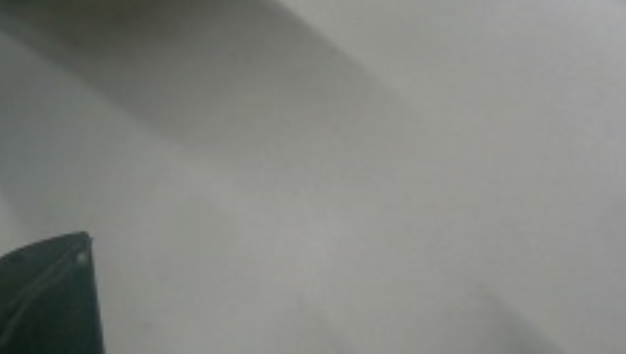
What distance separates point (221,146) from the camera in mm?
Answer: 156 millimetres
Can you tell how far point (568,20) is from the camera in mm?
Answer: 173 millimetres
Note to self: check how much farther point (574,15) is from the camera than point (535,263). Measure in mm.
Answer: 36 millimetres
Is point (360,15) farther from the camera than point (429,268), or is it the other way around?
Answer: Point (360,15)
